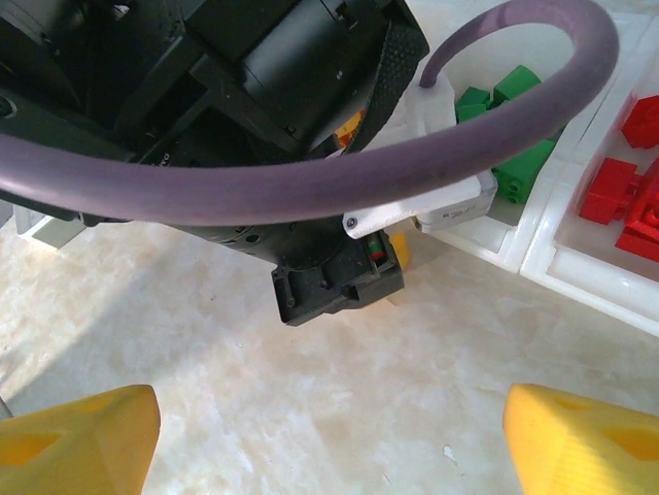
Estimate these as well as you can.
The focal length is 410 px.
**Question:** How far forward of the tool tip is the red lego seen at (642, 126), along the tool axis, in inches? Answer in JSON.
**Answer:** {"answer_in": 8.8}

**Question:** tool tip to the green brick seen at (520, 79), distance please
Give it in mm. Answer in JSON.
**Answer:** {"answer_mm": 328}

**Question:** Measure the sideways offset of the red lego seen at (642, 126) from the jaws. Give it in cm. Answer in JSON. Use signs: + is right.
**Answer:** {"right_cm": 22.0}

